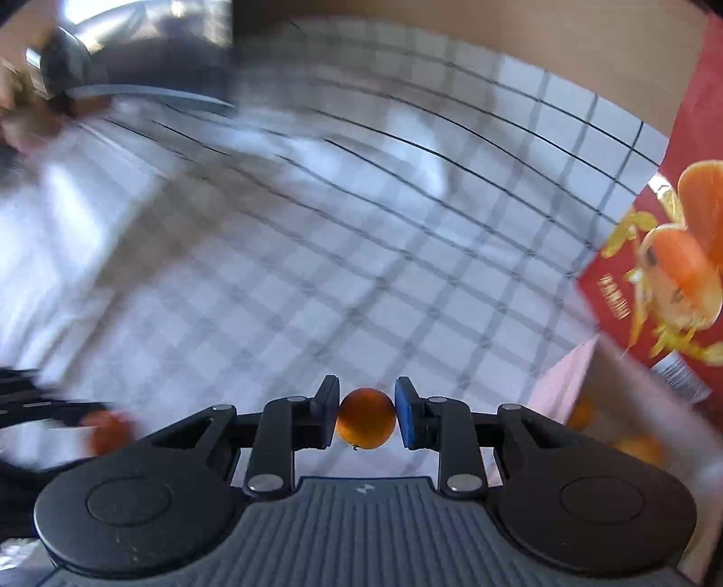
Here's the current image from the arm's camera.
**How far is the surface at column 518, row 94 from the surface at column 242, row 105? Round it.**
12 inches

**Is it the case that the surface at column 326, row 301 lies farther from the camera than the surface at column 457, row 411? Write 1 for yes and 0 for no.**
1

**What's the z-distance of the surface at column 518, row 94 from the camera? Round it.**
9 inches

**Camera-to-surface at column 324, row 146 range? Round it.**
12 inches

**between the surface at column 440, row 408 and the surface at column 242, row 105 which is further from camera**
the surface at column 242, row 105

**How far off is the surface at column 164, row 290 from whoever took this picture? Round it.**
10 inches

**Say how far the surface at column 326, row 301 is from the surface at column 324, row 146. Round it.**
6 inches

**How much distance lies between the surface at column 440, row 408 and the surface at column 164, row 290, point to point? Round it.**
10 inches

